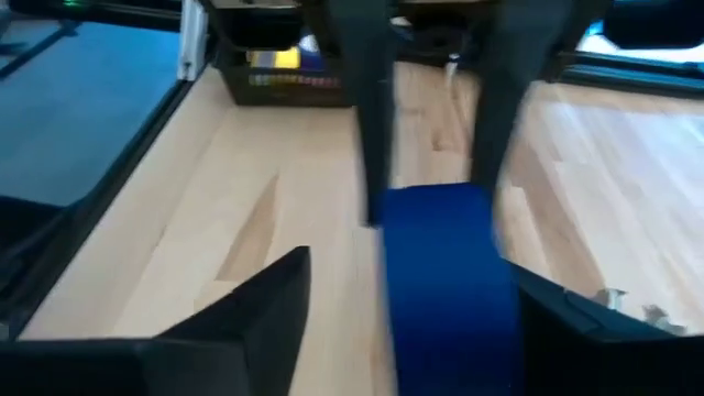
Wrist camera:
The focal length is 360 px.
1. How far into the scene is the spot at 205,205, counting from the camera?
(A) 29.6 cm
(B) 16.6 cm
A
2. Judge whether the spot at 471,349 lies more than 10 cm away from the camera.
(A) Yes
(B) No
B
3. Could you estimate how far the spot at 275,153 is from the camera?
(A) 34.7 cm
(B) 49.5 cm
A
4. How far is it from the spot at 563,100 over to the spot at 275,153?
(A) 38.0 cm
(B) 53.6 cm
A
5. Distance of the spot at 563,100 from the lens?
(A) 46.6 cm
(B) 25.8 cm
A
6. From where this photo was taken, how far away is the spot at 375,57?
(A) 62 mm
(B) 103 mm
B
